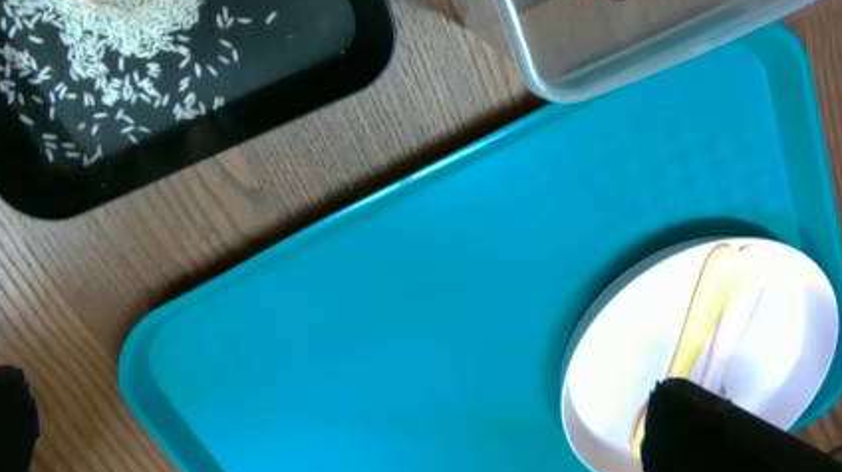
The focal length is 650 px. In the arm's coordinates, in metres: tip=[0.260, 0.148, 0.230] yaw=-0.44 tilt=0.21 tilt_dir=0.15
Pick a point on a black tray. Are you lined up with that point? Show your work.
Black tray: pixel (292, 82)
Where the gripper would land: (258, 83)
Offset right in the image ≈ 0.017 m
Offset up in the image ≈ 0.000 m
Image right, in the arm's axes = (cos(yaw), sin(yaw)) = (cos(-0.44), sin(-0.44)) = (0.905, -0.426)
Image up, in the arm's axes = (-sin(yaw), cos(yaw)) = (0.426, 0.905)
Move = offset right × image right + offset up × image up = 0.017 × (0.905, -0.426) + 0.000 × (0.426, 0.905) = (0.015, -0.007) m
Goal = tip + move = (0.260, 0.148) + (0.015, -0.007) = (0.275, 0.141) m
Length of the move = √(0.015² + (-0.007)²) = 0.017 m
Lined up (within 0.02 m)? 0.017 < 0.02, so yes
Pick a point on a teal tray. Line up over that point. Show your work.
Teal tray: pixel (342, 379)
Where the gripper would land: (258, 83)
Offset right in the image ≈ 0.045 m
Offset up in the image ≈ -0.179 m
Image right, in the arm's axes = (cos(yaw), sin(yaw)) = (cos(-0.44), sin(-0.44)) = (0.905, -0.426)
Image up, in the arm's axes = (-sin(yaw), cos(yaw)) = (0.426, 0.905)
Move = offset right × image right + offset up × image up = 0.045 × (0.905, -0.426) + (-0.179) × (0.426, 0.905) = (-0.036, -0.181) m
Goal = tip + move = (0.260, 0.148) + (-0.036, -0.181) = (0.224, -0.033) m
Length of the move = √((-0.036)² + (-0.181)²) = 0.185 m
Already lined up (within 0.02 m)? 0.185 ≥ 0.02, so no
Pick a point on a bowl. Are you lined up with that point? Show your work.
Bowl: pixel (624, 338)
Where the gripper would land: (258, 83)
Offset right in the image ≈ 0.222 m
Offset up in the image ≈ -0.164 m
Image right, in the arm's axes = (cos(yaw), sin(yaw)) = (cos(-0.44), sin(-0.44)) = (0.905, -0.426)
Image up, in the arm's axes = (-sin(yaw), cos(yaw)) = (0.426, 0.905)
Move = offset right × image right + offset up × image up = 0.222 × (0.905, -0.426) + (-0.164) × (0.426, 0.905) = (0.131, -0.243) m
Goal = tip + move = (0.260, 0.148) + (0.131, -0.243) = (0.391, -0.095) m
Length of the move = √(0.131² + (-0.243)²) = 0.276 m
Lined up (within 0.02 m)? 0.276 ≥ 0.02, so no
